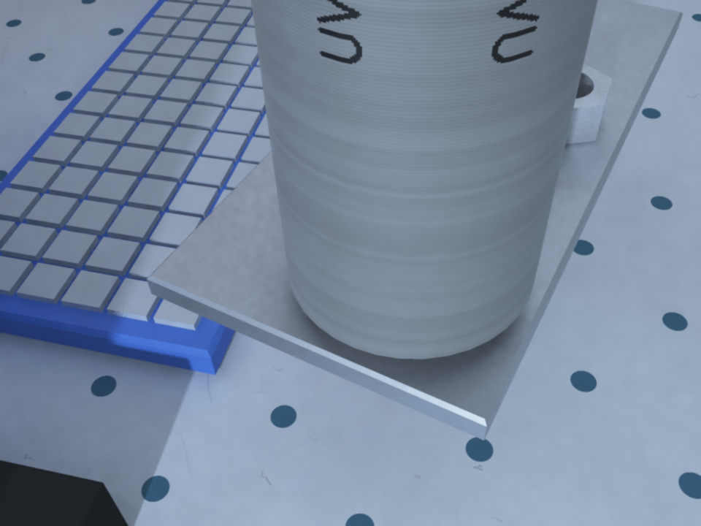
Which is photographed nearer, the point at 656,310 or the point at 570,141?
the point at 570,141

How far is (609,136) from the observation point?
0.23 meters

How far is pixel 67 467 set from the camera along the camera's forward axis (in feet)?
0.82

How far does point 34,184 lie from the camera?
1.069ft

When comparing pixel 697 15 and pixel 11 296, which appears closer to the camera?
pixel 11 296

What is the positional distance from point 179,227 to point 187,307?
11.5cm

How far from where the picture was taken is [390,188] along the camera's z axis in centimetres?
13.2

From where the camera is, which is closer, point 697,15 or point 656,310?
point 656,310

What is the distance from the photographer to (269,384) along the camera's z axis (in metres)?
0.27

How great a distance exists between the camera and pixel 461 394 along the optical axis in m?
0.17

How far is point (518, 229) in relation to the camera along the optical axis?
0.484ft

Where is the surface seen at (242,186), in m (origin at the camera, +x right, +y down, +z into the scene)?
(-0.032, -0.023, 0.220)

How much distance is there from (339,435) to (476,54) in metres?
0.17

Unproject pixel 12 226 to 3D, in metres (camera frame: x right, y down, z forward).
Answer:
(-0.141, -0.015, 0.308)

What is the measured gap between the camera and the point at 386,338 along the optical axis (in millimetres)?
164

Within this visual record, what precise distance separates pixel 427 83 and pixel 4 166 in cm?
30.8

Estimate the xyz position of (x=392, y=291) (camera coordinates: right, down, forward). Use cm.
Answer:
(0.9, 0.6, 15.2)

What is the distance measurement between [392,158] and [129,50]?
31.9 cm

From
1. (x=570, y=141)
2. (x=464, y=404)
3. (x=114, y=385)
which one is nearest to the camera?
(x=464, y=404)

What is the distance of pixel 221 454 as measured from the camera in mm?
252

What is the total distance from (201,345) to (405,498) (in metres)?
0.09

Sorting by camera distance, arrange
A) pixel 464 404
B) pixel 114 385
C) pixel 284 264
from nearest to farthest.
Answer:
pixel 464 404
pixel 284 264
pixel 114 385

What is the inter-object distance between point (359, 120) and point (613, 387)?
0.18 m
